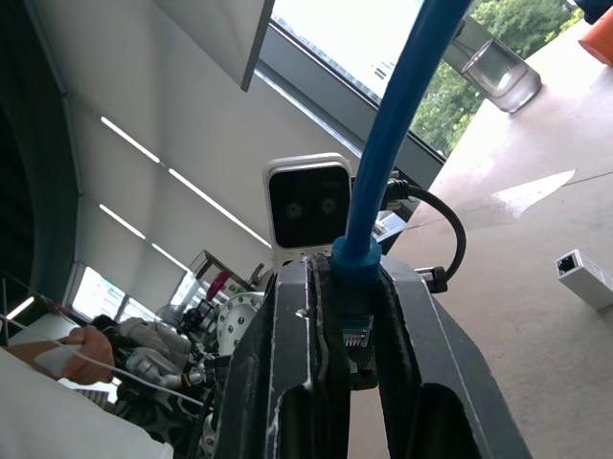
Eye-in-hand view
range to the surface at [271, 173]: 19.4cm
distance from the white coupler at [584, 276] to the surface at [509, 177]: 25.2cm
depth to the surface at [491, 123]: 65.9cm
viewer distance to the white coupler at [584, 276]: 23.3cm
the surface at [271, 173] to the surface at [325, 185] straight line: 2.8cm
